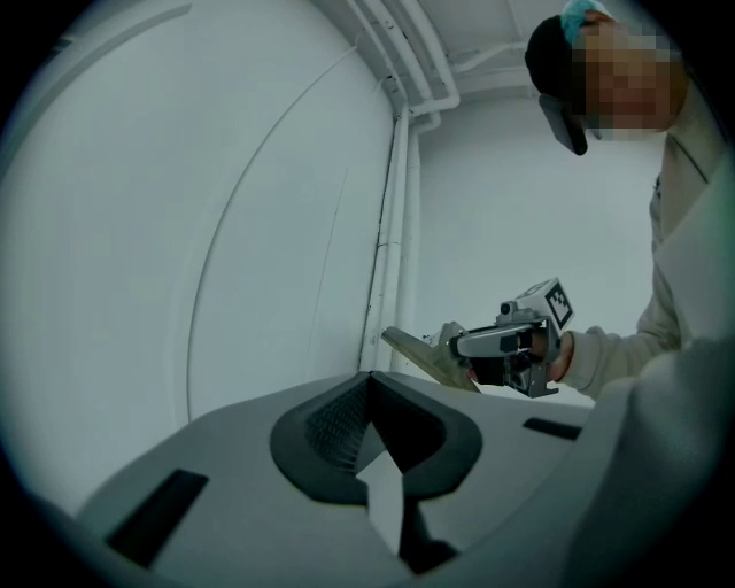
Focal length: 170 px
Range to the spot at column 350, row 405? Approx. 0.083 m.
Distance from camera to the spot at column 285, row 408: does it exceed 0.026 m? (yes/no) Yes.
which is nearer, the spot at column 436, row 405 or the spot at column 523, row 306 The spot at column 436, row 405.
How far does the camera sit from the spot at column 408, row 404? Approx. 0.072 m.
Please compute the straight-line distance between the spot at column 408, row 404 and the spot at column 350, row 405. Approx. 0.031 m.
